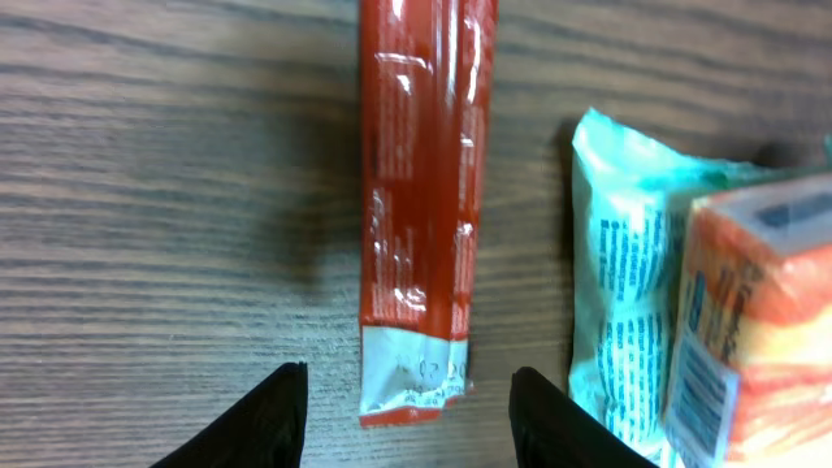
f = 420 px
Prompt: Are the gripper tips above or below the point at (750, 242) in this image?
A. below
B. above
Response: A

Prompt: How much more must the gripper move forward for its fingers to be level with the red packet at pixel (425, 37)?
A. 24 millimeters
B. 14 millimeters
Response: A

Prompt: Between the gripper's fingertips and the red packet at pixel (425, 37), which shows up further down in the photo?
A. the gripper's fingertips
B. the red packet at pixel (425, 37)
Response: A

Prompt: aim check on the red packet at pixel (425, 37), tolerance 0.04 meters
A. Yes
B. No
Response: B

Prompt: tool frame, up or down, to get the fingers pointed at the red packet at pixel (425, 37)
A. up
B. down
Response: A

